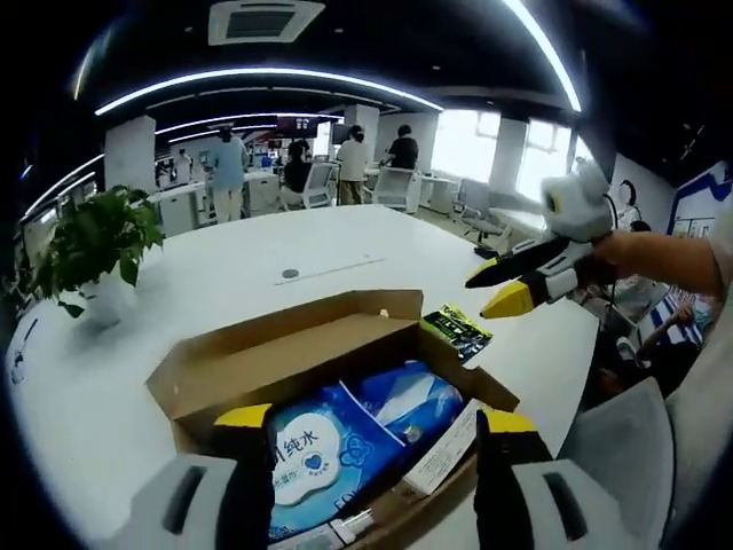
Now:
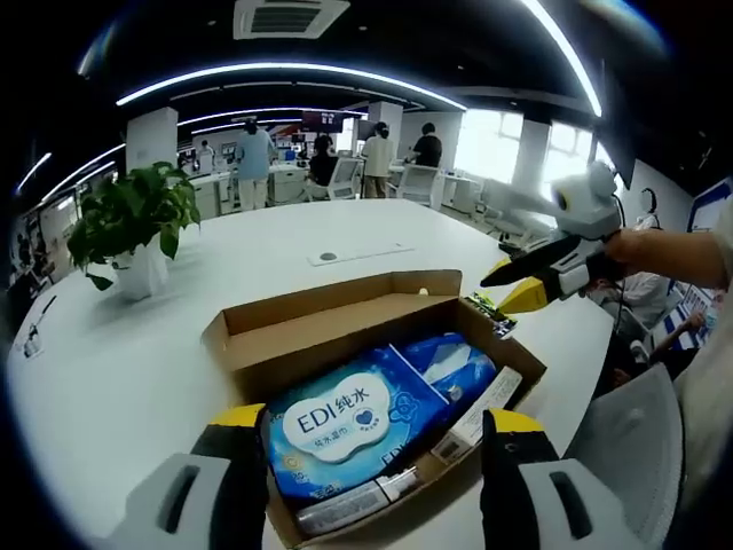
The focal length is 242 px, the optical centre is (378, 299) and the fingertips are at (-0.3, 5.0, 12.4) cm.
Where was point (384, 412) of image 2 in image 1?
[334, 456]
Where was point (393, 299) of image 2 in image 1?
[353, 322]
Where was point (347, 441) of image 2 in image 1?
[297, 486]
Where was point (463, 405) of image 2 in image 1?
[421, 447]
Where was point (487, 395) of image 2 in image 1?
[449, 436]
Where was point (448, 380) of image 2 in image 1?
[404, 421]
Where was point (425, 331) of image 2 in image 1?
[384, 360]
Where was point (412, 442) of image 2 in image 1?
[365, 488]
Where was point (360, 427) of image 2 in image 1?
[309, 472]
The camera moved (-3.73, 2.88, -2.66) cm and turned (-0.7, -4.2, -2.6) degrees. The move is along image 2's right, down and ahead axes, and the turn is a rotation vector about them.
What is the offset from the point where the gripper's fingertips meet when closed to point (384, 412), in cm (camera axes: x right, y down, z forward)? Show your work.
Match in image 1: (334, 456)
Lens distortion: too large to triangulate
Depth: about 21.0 cm
Right of the camera: about 0.6 cm
Down from the camera: about 10.6 cm
From the fingertips = (right, down, depth) - fingertips = (0.6, 10.6, 21.0) - (-0.3, 5.0, 12.4) = (0.9, 5.6, 8.6) cm
Would the fingertips close on that exact spot? no
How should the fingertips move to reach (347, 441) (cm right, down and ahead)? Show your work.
Match in image 1: (297, 486)
Lens distortion: too large to triangulate
Depth: about 18.7 cm
Right of the camera: about -2.7 cm
Down from the camera: about 12.6 cm
From the fingertips = (right, down, depth) - fingertips = (-2.7, 12.6, 18.7) - (-0.3, 5.0, 12.4) = (-2.4, 7.6, 6.3) cm
Would the fingertips close on that exact spot? no
